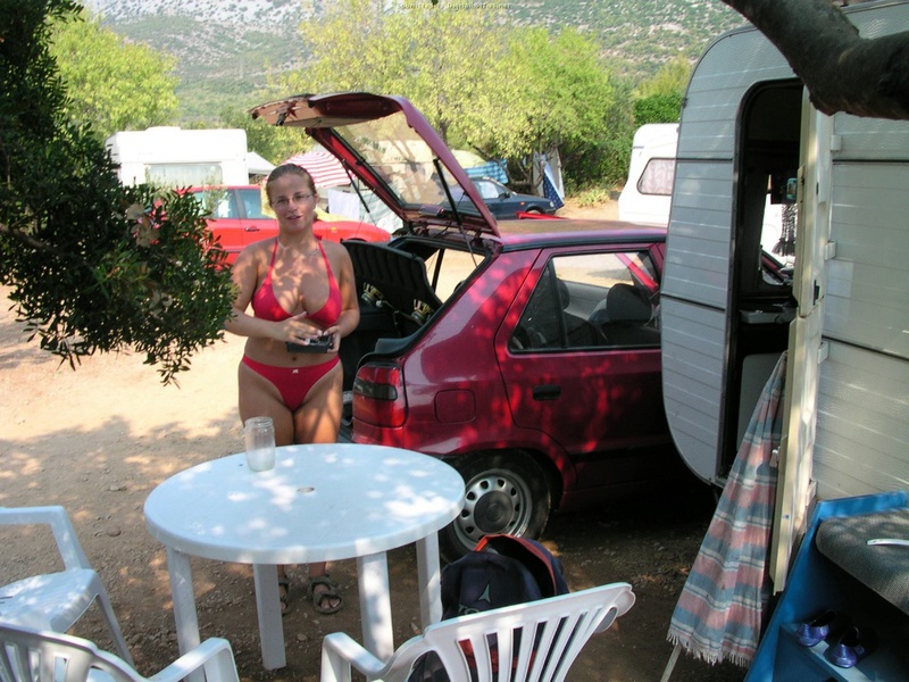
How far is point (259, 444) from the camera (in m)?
3.512
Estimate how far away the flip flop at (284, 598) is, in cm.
444.9
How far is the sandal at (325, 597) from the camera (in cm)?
439.8
